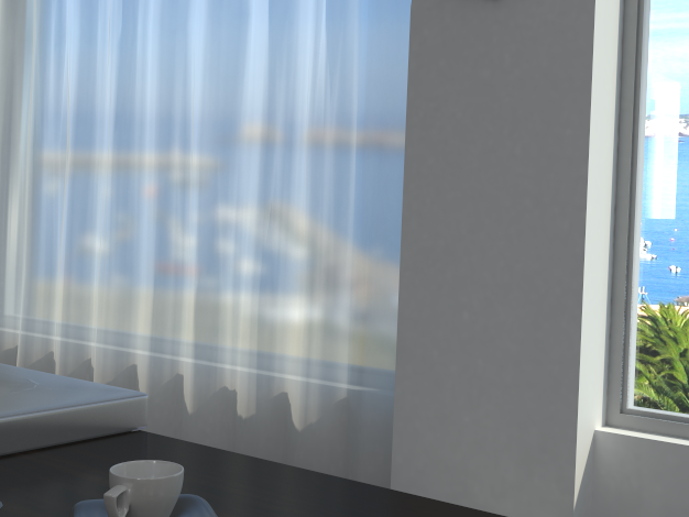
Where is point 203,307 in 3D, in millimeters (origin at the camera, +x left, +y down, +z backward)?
(637, 220, -4433)

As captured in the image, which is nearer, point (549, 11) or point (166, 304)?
point (549, 11)

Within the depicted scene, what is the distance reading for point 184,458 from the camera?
1380 mm

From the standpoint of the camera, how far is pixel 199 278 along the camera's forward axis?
4428mm

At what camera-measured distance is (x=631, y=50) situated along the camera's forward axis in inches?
135

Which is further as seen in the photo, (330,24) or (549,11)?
(330,24)

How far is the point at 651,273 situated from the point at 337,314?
4.23 feet

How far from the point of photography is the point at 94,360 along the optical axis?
4969mm

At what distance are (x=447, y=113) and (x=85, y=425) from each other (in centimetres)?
241

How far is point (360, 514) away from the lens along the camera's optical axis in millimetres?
1147

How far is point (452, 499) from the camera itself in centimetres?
360

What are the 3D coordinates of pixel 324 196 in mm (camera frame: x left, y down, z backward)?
(84, -258, -4038)

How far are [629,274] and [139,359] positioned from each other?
7.97 ft

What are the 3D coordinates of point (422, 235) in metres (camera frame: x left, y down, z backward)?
(-0.29, -0.09, -3.68)

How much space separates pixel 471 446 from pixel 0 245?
309 cm

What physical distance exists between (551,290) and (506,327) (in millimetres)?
219

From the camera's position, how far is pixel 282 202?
4.21m

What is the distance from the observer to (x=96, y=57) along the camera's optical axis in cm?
497

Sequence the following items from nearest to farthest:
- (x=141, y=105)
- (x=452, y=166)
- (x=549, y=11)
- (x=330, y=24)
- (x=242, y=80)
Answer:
(x=549, y=11), (x=452, y=166), (x=330, y=24), (x=242, y=80), (x=141, y=105)

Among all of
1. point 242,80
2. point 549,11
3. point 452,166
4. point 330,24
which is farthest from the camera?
point 242,80

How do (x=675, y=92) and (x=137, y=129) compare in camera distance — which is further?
(x=137, y=129)

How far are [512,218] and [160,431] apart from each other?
2.13 metres

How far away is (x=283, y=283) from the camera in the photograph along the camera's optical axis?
13.9ft
